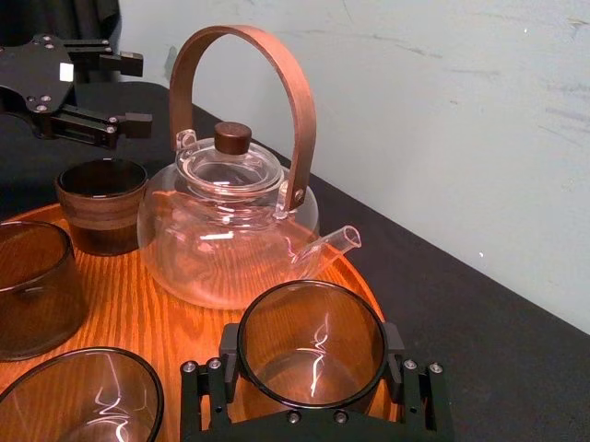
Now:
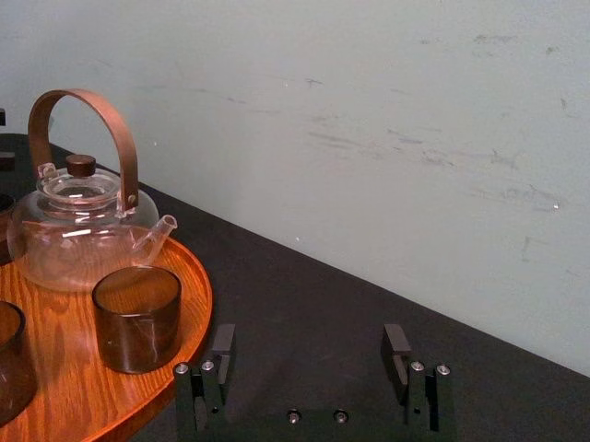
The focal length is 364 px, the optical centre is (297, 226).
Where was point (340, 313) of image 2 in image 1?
[573, 398]
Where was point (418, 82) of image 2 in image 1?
out of view
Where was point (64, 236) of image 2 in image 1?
[202, 237]
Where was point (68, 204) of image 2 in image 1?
[211, 194]
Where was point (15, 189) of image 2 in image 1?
[144, 148]
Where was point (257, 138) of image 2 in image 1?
[450, 110]
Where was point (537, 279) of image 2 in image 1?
out of view
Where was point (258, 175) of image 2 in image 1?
[439, 161]
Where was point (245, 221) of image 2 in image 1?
[405, 218]
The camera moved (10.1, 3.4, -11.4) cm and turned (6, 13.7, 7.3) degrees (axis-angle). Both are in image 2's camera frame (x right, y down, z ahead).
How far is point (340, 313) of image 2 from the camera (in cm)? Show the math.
Same point in image 1: (573, 398)
Lens distortion: small
Without the rotation = (573, 398) rotated by (-6, -13.7, -7.3) degrees = (483, 390)
Parallax in x = 483 - 340 = 143 px
Pixels from centre = 483 - 297 = 186 px
Depth = (focal length × move right - pixels from centre × move ahead) / parallax = (364 × 10.1 - 186 × (-11.4)) / 143 = (3676.4 - (-2120.4)) / 143 = 5796.8 / 143 = 40.5 cm
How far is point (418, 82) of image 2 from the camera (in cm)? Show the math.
Same point in image 1: out of view, so can't triangulate
Depth by eye ≈ 37.4 cm
